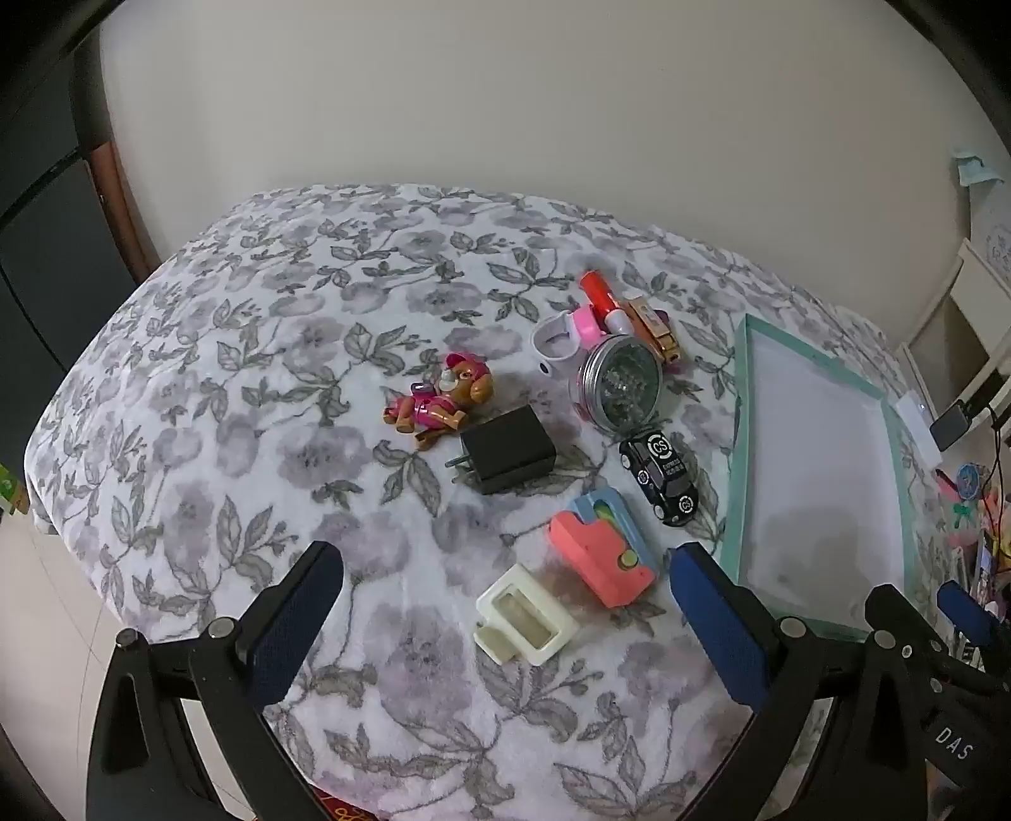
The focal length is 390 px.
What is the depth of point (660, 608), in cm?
20.7
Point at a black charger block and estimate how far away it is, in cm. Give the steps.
Position in the image: (509, 458)
Endpoints: (469, 466), (548, 435)
Apparent size = √((548 − 469)² + (466 − 435)²) = 85 px
True size ≈ 5.2 cm
Distance from the camera = focal length × true size / apparent size = 390 × 5.2 / 85 = 23.9 cm
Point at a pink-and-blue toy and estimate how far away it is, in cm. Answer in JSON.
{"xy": [604, 551], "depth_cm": 20.8}
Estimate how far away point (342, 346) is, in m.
0.312
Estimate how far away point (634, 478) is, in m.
0.256
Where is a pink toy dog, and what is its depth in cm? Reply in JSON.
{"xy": [440, 401], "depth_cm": 25.5}
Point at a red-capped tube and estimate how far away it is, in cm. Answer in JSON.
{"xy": [604, 302], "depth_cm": 29.1}
